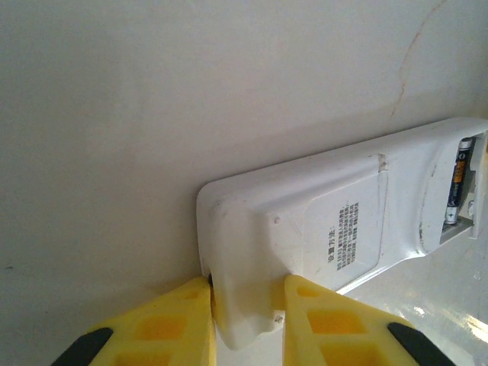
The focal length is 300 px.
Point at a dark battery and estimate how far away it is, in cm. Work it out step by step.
Location: (467, 142)
Edge pixels: (449, 223), (467, 138)
Apparent size = sqrt((467 - 449)^2 + (223 - 138)^2) = 87 px
Physical size ≈ 3.9 cm
Depth = focal length * physical size / apparent size = 300 * 3.9 / 87 = 13.4 cm
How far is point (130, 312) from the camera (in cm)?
7.0
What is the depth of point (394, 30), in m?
0.109
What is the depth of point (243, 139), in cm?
8.8
